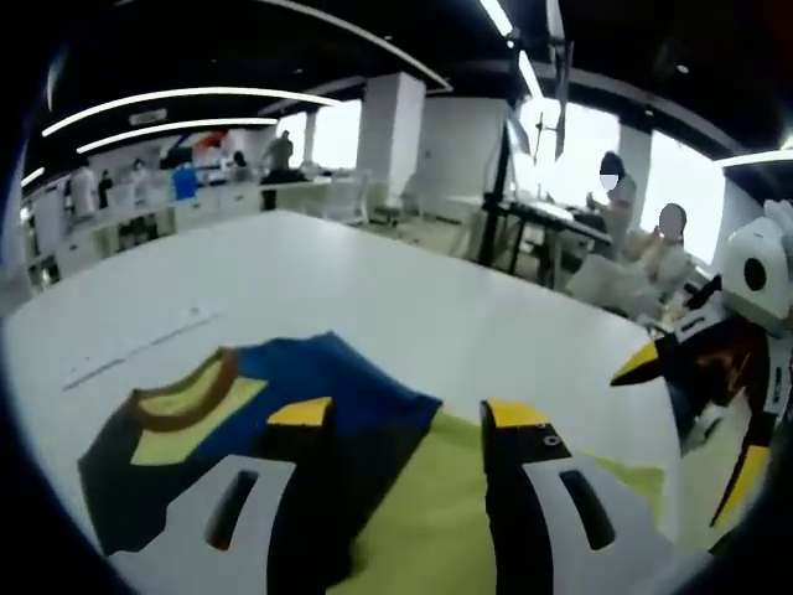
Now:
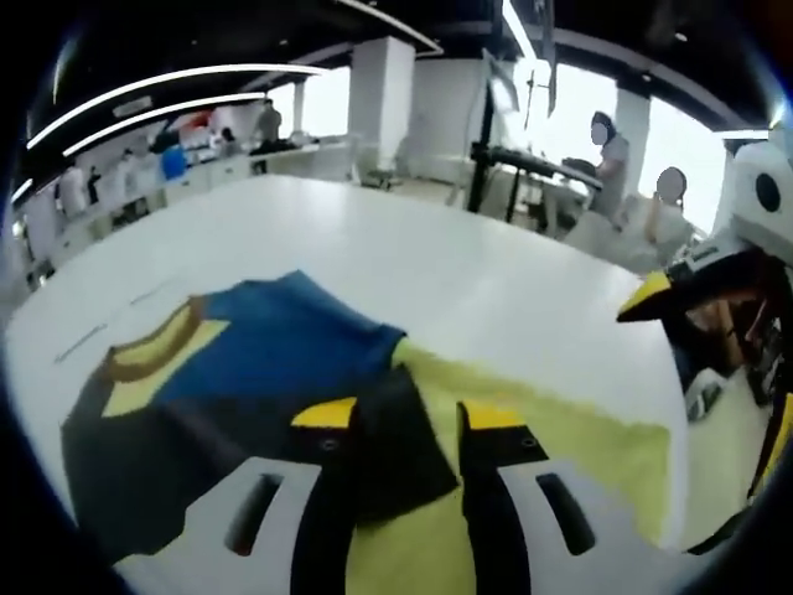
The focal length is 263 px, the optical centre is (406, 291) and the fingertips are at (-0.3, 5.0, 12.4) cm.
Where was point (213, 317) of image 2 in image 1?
[248, 375]
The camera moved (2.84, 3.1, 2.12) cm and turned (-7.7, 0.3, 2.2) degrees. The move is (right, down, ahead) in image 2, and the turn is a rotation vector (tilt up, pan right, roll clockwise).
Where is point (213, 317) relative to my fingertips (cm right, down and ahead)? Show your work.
Same point in image 1: (248, 375)
Lens distortion: too large to triangulate
Estimated depth ≈ 19.1 cm
Right of the camera ≈ -17.4 cm
Down from the camera ≈ 2.4 cm
From the fingertips = (right, down, depth) − fingertips = (-17.4, 2.4, 19.1) − (-0.3, 5.0, 12.4) = (-17.1, -2.6, 6.7) cm
Between the fingers? no
